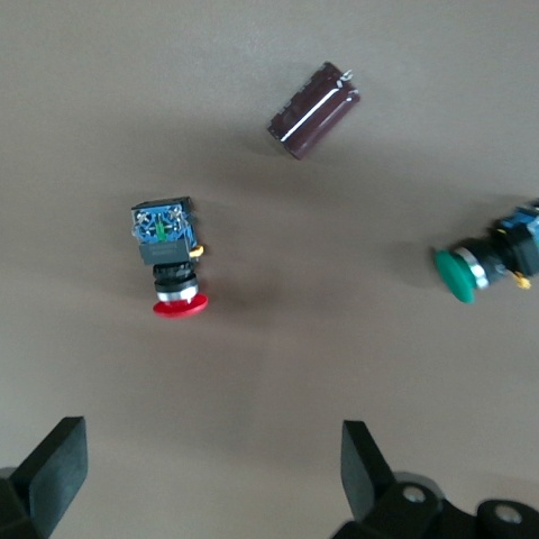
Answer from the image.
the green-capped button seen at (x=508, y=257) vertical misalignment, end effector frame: up by 0.055 m
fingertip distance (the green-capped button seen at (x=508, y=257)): 0.216 m
